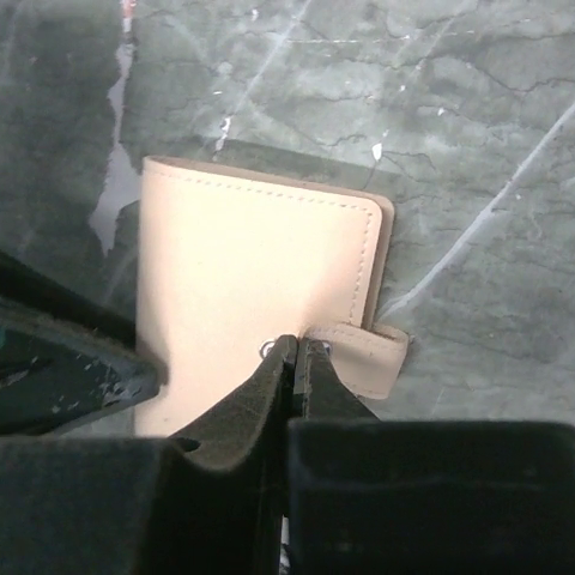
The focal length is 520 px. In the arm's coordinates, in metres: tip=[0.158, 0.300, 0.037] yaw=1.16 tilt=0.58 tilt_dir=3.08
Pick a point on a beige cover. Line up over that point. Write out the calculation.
Beige cover: at (265, 244)
Going straight down, the gripper lands at: (324, 312)
Error right in the image ~ -0.012 m
Error up in the image ~ 0.028 m
Image right, in the arm's axes = (cos(yaw), sin(yaw)) = (cos(1.16), sin(1.16)) = (0.399, 0.917)
Image up, in the arm's axes = (-sin(yaw), cos(yaw)) = (-0.917, 0.399)
Move = error right * image right + error up * image up = -0.012 * (0.399, 0.917) + 0.028 * (-0.917, 0.399) = (-0.030, 0.000) m
Goal = tip + move = (0.158, 0.300) + (-0.030, 0.000) = (0.128, 0.300) m
Distance to move = sqrt((-0.030)**2 + 0.000**2) = 0.030 m
Lined up already (within 0.02 m)? 0.030 >= 0.02, so no
